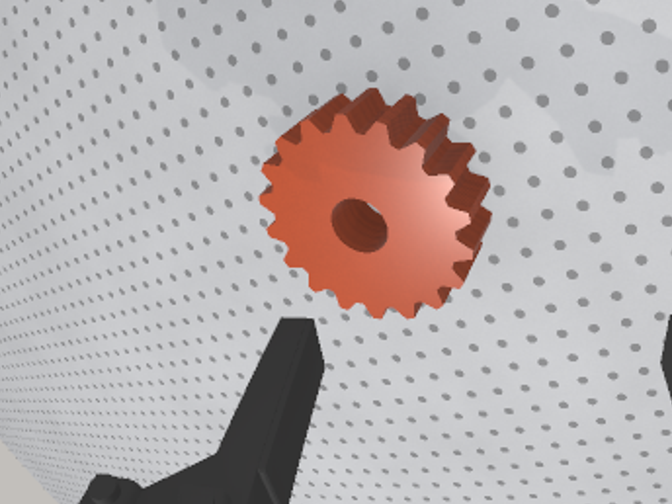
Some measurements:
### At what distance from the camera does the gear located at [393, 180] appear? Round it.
14 cm.

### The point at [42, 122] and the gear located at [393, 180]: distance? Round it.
15 cm.

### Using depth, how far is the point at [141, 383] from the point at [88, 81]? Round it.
15 cm.

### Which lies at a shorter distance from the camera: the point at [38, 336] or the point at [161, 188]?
The point at [161, 188].

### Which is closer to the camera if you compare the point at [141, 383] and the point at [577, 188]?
The point at [577, 188].

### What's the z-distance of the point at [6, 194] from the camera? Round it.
26 cm.

